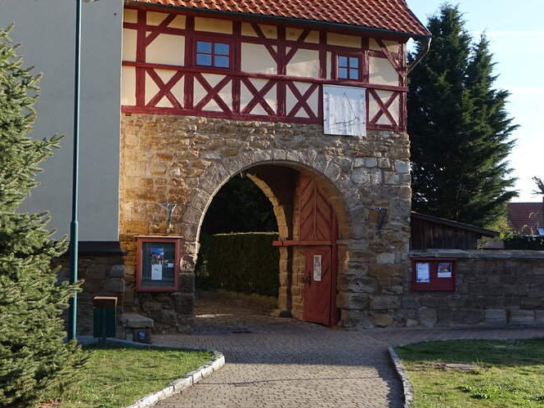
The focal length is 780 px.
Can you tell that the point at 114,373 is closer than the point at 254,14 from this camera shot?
Yes

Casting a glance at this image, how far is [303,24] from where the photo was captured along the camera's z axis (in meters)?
16.1

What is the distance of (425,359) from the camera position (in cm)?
1202

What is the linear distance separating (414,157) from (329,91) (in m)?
13.0

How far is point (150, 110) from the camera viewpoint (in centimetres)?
1515

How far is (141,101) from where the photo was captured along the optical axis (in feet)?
49.5

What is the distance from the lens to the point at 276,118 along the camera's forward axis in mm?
16109

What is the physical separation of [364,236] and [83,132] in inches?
249

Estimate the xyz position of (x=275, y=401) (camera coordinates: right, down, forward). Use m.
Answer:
(0.03, 2.20, 8.84)

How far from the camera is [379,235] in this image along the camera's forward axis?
55.3ft

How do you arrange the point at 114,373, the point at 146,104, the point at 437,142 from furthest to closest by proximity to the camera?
the point at 437,142
the point at 146,104
the point at 114,373

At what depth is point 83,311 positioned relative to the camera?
547 inches

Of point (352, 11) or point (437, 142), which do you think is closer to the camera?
point (352, 11)

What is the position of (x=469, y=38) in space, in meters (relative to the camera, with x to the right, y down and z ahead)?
(7.36, -6.20, 29.68)

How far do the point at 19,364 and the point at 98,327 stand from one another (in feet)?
17.7

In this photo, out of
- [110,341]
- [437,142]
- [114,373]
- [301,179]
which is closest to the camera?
[114,373]

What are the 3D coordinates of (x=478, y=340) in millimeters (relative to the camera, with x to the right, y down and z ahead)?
(3825, 2525, 14915)

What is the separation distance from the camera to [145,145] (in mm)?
15081

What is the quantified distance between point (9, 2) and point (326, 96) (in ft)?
21.7

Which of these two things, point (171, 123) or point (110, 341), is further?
point (171, 123)

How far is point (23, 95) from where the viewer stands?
7692 millimetres

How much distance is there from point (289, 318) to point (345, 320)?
3.28 meters

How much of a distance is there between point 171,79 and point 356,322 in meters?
6.38
